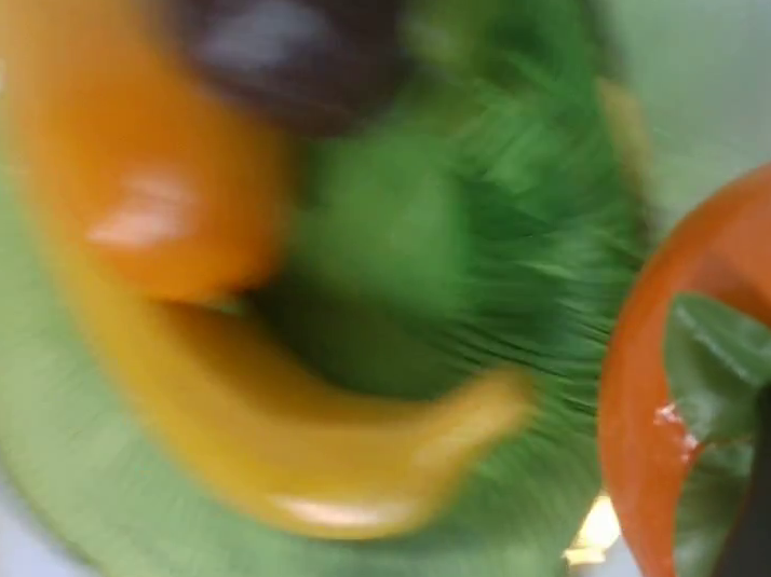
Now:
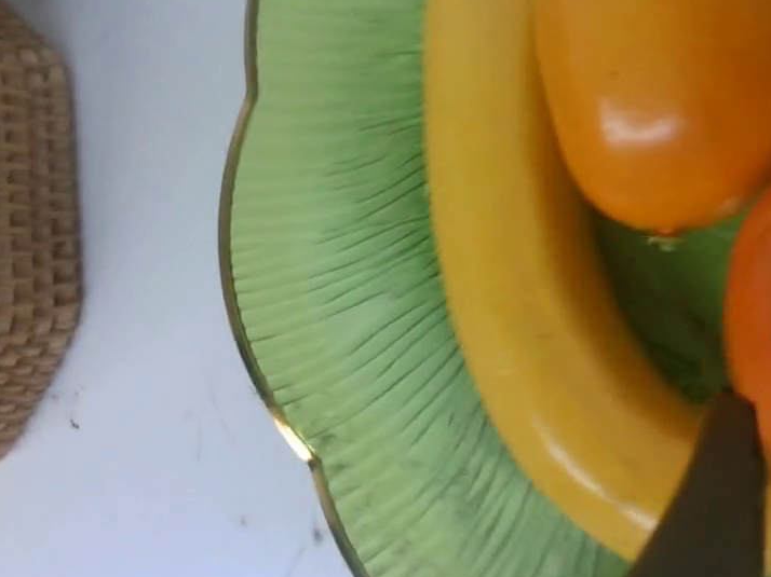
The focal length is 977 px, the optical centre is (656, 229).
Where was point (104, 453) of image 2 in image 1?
out of view
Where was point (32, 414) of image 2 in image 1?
out of view
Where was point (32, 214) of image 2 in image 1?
out of view
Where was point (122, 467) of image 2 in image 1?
out of view
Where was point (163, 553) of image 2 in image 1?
out of view
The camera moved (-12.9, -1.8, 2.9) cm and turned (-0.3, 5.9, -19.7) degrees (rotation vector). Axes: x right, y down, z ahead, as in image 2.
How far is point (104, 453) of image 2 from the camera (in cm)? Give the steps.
Match in image 1: out of view, so can't triangulate
Depth ≈ 31.7 cm
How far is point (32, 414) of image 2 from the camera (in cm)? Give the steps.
Match in image 1: out of view, so can't triangulate
Depth ≈ 32.9 cm
